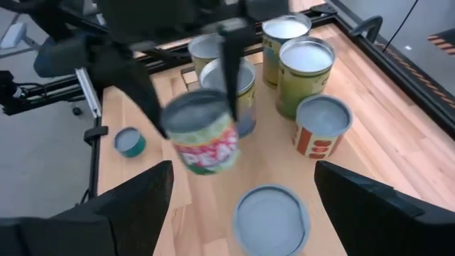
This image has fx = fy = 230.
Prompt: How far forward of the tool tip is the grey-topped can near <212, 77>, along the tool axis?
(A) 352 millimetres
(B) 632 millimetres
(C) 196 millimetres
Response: (C)

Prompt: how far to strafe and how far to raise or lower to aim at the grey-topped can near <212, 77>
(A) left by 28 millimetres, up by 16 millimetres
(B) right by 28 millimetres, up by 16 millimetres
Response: (A)

